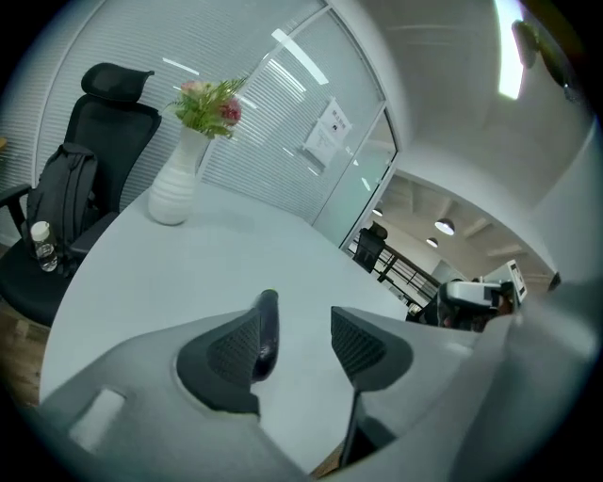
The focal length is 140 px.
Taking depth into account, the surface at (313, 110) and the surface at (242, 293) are 1181 mm apart.
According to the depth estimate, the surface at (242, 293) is 228 mm from the camera.
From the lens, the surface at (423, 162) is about 1591 mm away.
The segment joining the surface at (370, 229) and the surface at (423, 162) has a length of 1401 mm.
